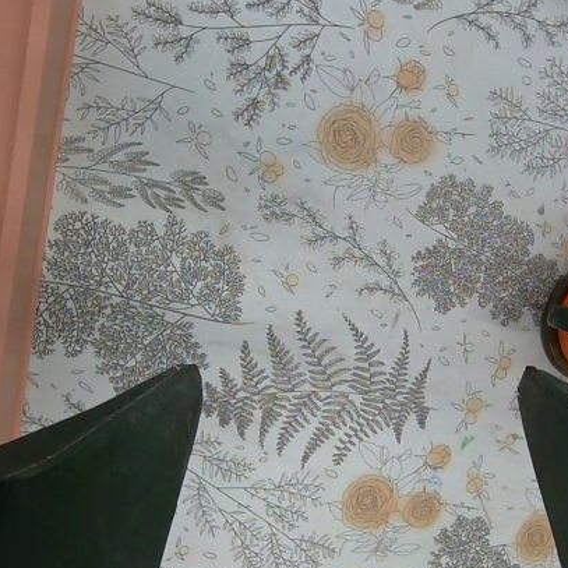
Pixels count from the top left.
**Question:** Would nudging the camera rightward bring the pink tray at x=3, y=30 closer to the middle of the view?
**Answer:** no

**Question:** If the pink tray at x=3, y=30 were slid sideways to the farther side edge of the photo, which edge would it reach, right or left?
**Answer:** right

